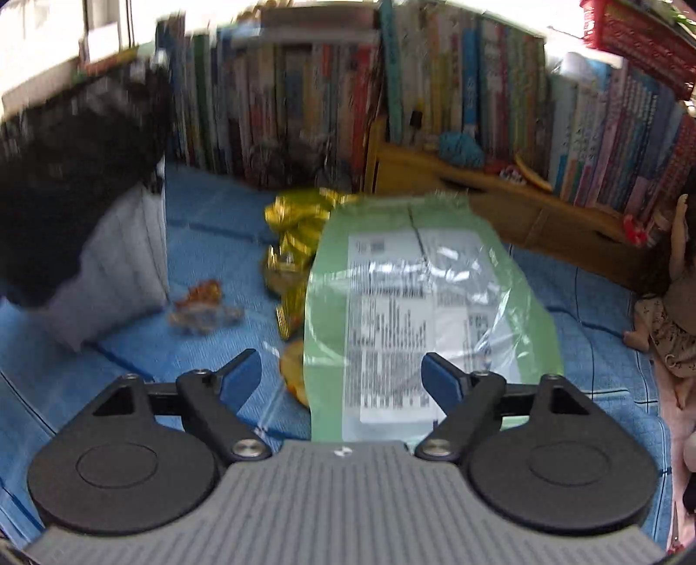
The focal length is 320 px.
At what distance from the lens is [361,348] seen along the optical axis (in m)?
0.240

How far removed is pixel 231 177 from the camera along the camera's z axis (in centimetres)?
49.1

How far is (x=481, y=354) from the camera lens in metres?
0.236

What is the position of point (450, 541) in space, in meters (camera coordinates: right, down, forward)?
(0.015, 0.038, 0.033)

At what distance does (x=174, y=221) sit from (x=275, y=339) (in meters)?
0.250

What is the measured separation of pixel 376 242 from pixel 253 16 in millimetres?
392

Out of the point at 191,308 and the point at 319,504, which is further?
the point at 191,308

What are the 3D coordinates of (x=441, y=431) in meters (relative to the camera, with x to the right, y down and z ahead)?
(0.021, 0.033, 0.062)

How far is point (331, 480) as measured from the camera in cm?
4.8

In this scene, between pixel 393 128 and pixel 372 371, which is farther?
pixel 393 128

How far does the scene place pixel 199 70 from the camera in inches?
14.78

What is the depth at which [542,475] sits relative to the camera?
4.2 cm

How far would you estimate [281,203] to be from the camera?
367mm

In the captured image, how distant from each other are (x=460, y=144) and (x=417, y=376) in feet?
0.981

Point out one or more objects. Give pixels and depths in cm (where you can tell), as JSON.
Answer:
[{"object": "blue mat", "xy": [209, 225], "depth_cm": 40.5}, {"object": "doll", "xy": [669, 304]}, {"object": "wooden box", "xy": [500, 204], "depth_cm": 38.9}, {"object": "green plastic wrapper", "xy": [417, 295], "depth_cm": 26.6}, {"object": "small orange scrap", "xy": [202, 299], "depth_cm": 30.4}, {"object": "bin", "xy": [73, 182], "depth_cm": 13.6}]

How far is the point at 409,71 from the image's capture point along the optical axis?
0.363m

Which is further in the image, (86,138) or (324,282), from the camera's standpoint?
(324,282)

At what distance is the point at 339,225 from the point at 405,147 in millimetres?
180
